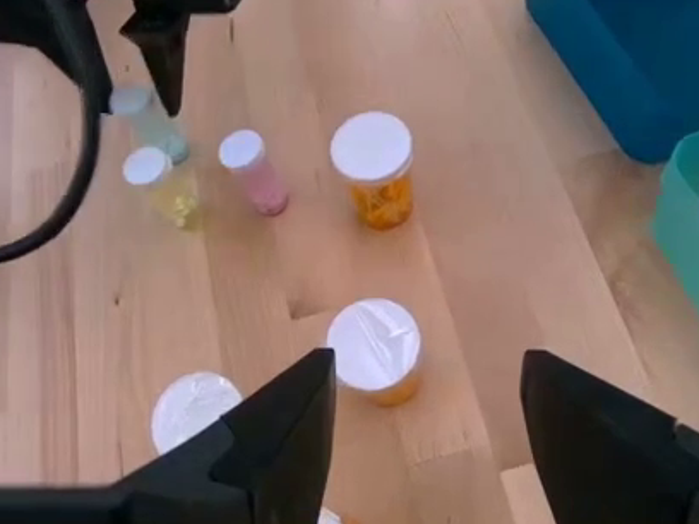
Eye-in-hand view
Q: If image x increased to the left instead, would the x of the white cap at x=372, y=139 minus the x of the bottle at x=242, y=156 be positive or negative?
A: negative
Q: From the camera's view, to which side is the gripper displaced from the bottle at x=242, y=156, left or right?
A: right
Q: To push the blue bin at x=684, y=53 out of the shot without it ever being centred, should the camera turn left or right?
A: left
